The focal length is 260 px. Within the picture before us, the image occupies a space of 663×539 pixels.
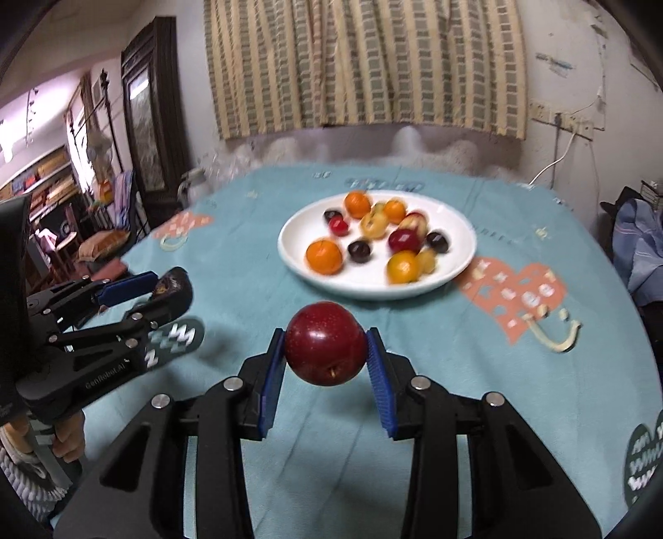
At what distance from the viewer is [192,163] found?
4.777ft

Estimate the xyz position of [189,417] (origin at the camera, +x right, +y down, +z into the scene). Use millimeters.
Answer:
(-44, 46, 63)

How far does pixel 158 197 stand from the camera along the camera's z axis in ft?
4.723

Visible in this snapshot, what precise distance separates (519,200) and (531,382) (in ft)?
1.379

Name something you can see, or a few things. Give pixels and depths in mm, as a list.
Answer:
- red apple (325, 343): 103 mm
- yellow-orange fruit (402, 266): 243 mm

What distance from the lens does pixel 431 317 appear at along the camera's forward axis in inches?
9.11

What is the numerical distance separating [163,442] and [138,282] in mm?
169

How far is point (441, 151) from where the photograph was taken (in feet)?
2.984

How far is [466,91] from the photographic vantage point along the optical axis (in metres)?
0.620

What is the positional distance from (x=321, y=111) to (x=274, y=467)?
3.363 ft

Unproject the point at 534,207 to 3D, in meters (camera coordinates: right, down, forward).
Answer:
(0.417, -0.130, 0.379)

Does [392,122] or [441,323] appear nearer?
[441,323]

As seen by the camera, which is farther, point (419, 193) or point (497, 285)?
point (419, 193)

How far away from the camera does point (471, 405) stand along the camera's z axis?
0.068m

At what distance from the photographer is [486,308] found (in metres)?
0.225

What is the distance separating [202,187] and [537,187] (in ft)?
3.964

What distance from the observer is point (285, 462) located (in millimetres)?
140

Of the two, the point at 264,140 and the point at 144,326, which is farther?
the point at 264,140
